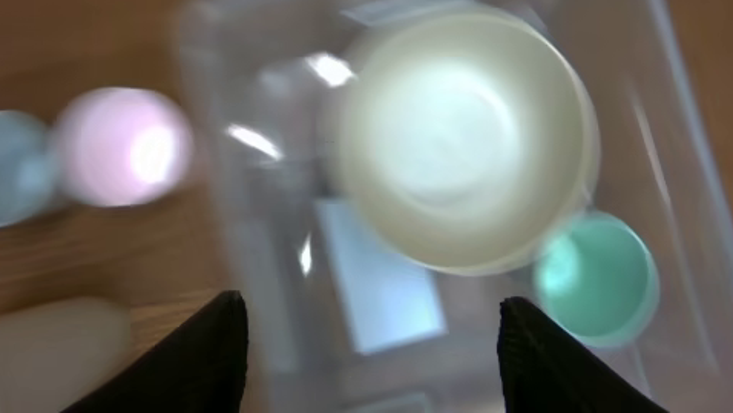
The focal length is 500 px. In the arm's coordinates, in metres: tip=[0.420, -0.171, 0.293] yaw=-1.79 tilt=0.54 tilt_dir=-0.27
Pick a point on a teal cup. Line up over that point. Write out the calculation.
Teal cup: pixel (609, 312)
Going straight down, the gripper lands at: (364, 223)
Offset right in the picture ~ 0.153 m
Offset up in the picture ~ -0.054 m
Picture right, in the arm's axes = (cos(yaw), sin(yaw)) = (cos(-1.79), sin(-1.79)) = (-0.217, -0.976)
Picture up, in the arm's axes = (-sin(yaw), cos(yaw)) = (0.976, -0.217)
Move = offset right * picture right + offset up * picture up = 0.153 * (-0.217, -0.976) + (-0.054) * (0.976, -0.217) = (-0.086, -0.138) m
Goal = tip + move = (0.420, -0.171) + (-0.086, -0.138) = (0.334, -0.309) m
Distance to move = sqrt((-0.086)**2 + (-0.138)**2) = 0.163 m
Already lined up (within 0.02 m)? 0.163 >= 0.02, so no
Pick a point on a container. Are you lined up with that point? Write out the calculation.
Container: pixel (378, 327)
Going straight down, the gripper lands at: (364, 223)
Offset right in the picture ~ 0.012 m
Offset up in the picture ~ -0.086 m
Picture right, in the arm's axes = (cos(yaw), sin(yaw)) = (cos(-1.79), sin(-1.79)) = (-0.217, -0.976)
Picture up, in the arm's axes = (-sin(yaw), cos(yaw)) = (0.976, -0.217)
Move = offset right * picture right + offset up * picture up = 0.012 * (-0.217, -0.976) + (-0.086) * (0.976, -0.217) = (-0.087, 0.007) m
Goal = tip + move = (0.420, -0.171) + (-0.087, 0.007) = (0.333, -0.164) m
Distance to move = sqrt((-0.087)**2 + 0.007**2) = 0.087 m
Lined up (within 0.02 m)? 0.087 >= 0.02, so no
